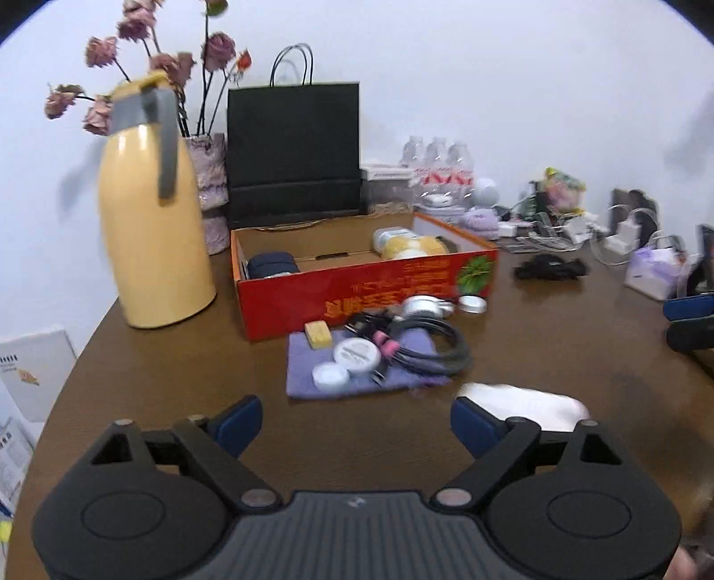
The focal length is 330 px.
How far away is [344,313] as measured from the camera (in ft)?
1.20

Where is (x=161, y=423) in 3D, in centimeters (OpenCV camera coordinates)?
(-16.8, 8.6, 23.7)

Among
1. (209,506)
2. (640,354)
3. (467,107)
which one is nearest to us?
(209,506)

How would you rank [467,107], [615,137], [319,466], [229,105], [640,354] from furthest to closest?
[615,137] → [467,107] → [229,105] → [640,354] → [319,466]

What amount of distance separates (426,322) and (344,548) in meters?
0.31

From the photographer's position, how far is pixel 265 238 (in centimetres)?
51.0

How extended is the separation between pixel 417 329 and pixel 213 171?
18.59 inches

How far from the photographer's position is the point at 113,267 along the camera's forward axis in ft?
1.08

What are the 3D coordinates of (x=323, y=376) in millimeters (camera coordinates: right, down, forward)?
(-30, 45, 277)

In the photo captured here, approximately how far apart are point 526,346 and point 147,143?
47.7 centimetres

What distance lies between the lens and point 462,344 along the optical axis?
0.31m

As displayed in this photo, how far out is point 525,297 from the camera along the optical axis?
442mm

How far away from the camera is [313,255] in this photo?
55.1cm

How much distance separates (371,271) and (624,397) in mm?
306

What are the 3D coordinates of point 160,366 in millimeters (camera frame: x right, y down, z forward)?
(-210, 46, 303)

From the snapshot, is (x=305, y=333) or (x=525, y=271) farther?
(x=525, y=271)

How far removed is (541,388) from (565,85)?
3.350 ft

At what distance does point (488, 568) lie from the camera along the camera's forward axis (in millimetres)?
40

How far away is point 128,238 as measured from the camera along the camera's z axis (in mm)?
304

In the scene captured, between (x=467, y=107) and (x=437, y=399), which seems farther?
(x=467, y=107)

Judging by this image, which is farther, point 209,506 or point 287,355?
point 287,355

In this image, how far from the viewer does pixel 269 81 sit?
545 mm

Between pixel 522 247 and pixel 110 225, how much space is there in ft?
2.44
